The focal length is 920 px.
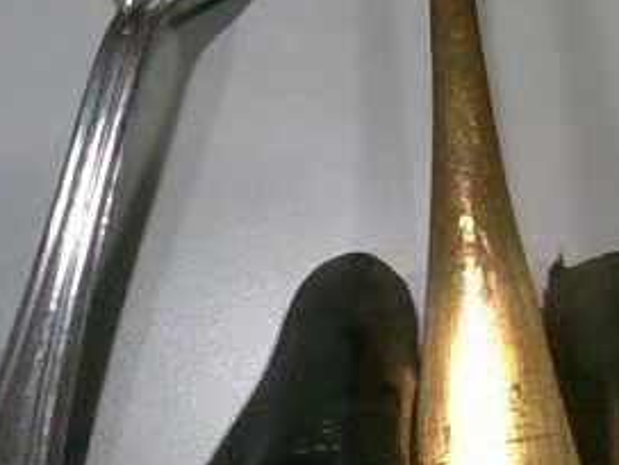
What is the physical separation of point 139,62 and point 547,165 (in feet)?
0.20

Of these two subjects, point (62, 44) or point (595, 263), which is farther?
point (62, 44)

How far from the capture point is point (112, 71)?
0.444 ft

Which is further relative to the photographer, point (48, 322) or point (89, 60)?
point (89, 60)

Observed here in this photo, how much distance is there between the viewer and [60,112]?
0.14 m

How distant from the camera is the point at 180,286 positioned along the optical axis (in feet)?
0.39

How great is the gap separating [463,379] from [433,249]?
2.0cm

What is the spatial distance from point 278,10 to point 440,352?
0.239 feet

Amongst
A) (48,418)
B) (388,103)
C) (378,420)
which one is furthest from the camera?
(388,103)

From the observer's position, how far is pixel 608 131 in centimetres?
11.8

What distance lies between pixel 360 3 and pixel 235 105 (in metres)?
0.03

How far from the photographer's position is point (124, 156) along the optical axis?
12.8cm

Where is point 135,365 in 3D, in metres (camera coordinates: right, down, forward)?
(-0.020, 0.016, 0.113)

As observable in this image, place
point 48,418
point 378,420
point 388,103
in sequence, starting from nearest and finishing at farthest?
point 378,420 → point 48,418 → point 388,103

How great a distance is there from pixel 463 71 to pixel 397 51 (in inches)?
0.84

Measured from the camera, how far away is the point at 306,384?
0.258 feet

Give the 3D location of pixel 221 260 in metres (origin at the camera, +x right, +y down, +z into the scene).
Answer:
(-0.011, 0.004, 0.120)

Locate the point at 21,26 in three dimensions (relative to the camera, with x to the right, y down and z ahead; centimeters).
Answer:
(-4.4, -3.2, 14.9)

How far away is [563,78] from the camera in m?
0.12

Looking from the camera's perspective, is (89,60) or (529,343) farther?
(89,60)

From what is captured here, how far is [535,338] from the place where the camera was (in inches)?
3.49

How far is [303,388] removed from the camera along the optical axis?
0.257ft
